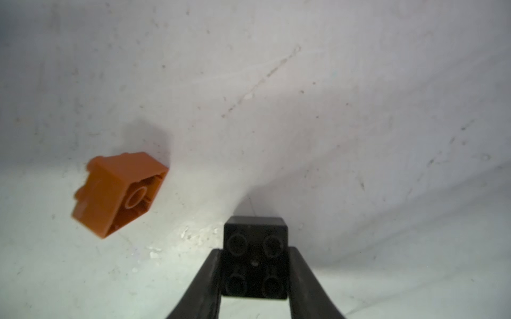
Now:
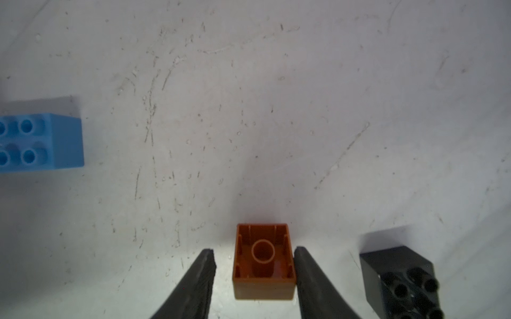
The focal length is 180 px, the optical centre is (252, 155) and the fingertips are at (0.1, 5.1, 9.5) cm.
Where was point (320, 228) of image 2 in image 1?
[221, 162]
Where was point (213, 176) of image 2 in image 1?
[115, 79]
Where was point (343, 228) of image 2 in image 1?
[246, 168]
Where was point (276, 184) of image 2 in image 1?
[181, 102]
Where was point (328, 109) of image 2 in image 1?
[254, 21]
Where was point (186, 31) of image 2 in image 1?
out of view
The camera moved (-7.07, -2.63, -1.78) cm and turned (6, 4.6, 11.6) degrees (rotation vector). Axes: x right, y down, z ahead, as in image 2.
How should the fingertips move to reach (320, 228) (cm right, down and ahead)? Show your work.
In image 1: (221, 162)
Lens distortion: small
With the camera's turn undone = (221, 162) rotated by (-6, -4.6, -11.6) degrees = (210, 189)
Disparity in x = 210 − 320 = -110 px
Pixels from centre = 210 − 252 = -42 px
Depth = (focal length × move right − pixels from centre × move ahead) / disparity = (180 × (-7.07) − (-42) × (-1.78)) / (-110) = (-1272.6 − 74.76) / (-110) = -1347.36 / (-110) = 12.2 cm
Right of the camera ≈ 4.7 cm
Down from the camera ≈ 4.6 cm
Offset = (right, down, depth) − fingertips = (4.7, 4.6, 12.2) − (0.1, 5.1, 9.5) = (4.6, -0.5, 2.7) cm
Between the fingers? no
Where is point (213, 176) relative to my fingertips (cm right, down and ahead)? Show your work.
In image 1: (115, 79)
Lens distortion: small
With the camera's turn undone = (115, 79) rotated by (-6, -4.6, -11.6) degrees = (84, 127)
Disparity in x = 84 − 213 = -129 px
Pixels from centre = 84 − 252 = -168 px
Depth = (focal length × move right − pixels from centre × move ahead) / disparity = (180 × (-7.07) − (-168) × (-1.78)) / (-129) = (-1272.6 − 299.04) / (-129) = -1571.64 / (-129) = 12.2 cm
Right of the camera = (x − centre x) × depth / focal length = (213 − 252) × 12.2 / 180 = -2.6 cm
Down from the camera = (y − centre y) × depth / focal length = (176 − 155) × 12.2 / 180 = 1.4 cm
Offset = (right, down, depth) − fingertips = (-2.6, 1.4, 12.2) − (0.1, 5.1, 9.5) = (-2.7, -3.7, 2.7) cm
Between the fingers? no
